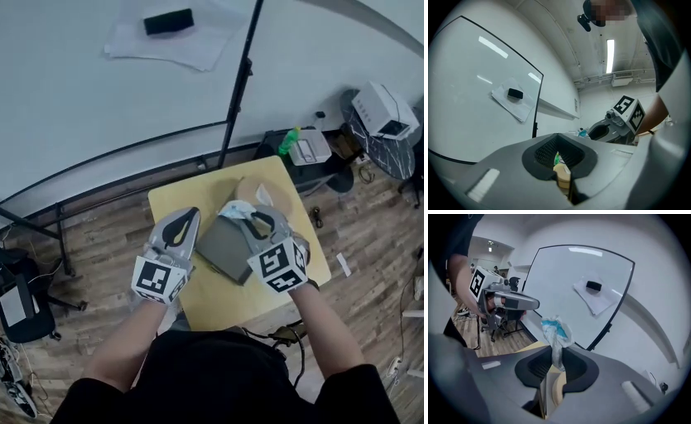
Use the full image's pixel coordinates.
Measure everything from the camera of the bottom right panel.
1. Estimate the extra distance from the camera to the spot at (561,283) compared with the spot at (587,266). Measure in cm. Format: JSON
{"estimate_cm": 15}
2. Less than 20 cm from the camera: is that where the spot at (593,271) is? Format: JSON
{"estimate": false}
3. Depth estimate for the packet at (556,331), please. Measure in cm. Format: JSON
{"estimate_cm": 10}
